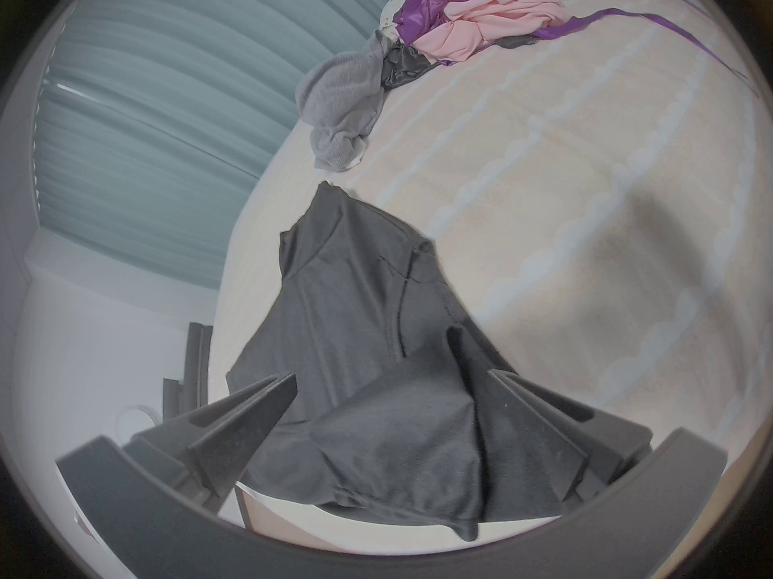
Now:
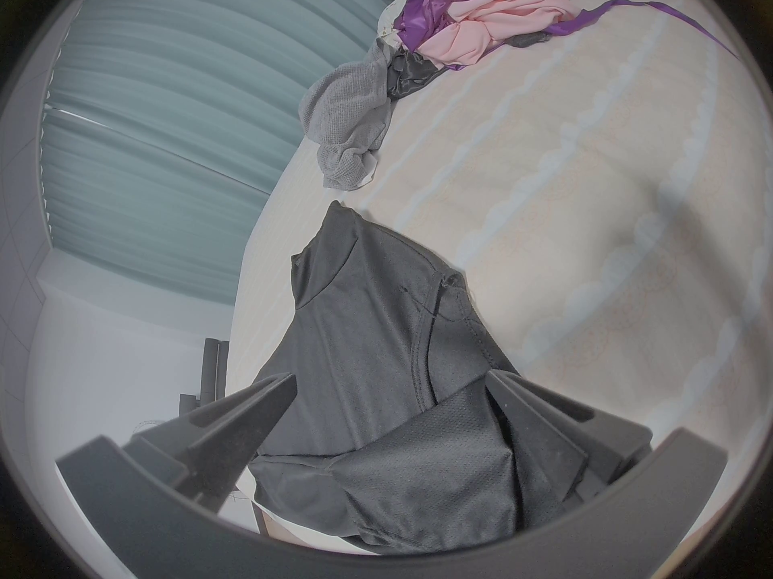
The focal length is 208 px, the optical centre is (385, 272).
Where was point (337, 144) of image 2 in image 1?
[329, 127]
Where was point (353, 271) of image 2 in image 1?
[337, 244]
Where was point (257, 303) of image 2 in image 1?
[243, 282]
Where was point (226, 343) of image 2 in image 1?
[210, 327]
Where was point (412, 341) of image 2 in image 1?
[386, 303]
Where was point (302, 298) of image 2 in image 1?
[288, 271]
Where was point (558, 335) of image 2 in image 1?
[513, 294]
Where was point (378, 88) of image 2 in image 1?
[373, 77]
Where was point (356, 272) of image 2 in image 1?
[340, 245]
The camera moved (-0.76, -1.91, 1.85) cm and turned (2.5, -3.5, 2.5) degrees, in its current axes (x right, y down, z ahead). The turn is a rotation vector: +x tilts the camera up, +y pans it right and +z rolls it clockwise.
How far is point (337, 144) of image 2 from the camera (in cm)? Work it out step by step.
Match in image 1: (329, 127)
Lens distortion: too large to triangulate
Estimated depth ~ 24.7 cm
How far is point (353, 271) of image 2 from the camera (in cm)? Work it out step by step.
Match in image 1: (337, 244)
Lens distortion: small
Corrected for the turn = (337, 244) rotated by (-2.5, 3.5, -2.5) degrees = (349, 255)
Shift in y = 255 - 271 = -16 px
Pixels from centre = 255 - 272 = -17 px
Depth = (focal length * move down - pixels from centre * move ahead) / shift = (208 * (-1.91) - (-17) * 1.85) / (-16) = (-397.28 - (-31.45)) / (-16) = -365.83 / (-16) = 22.9 cm
